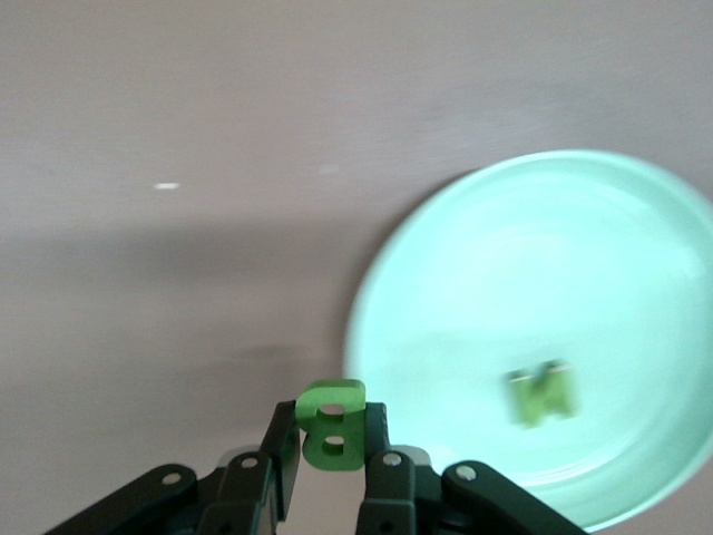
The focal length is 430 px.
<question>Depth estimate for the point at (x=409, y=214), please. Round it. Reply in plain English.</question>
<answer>I'd say 0.22 m.</answer>
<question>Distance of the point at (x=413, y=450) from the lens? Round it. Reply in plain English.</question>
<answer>About 0.16 m.</answer>
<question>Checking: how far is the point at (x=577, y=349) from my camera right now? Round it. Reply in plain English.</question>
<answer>I'd estimate 0.23 m.</answer>
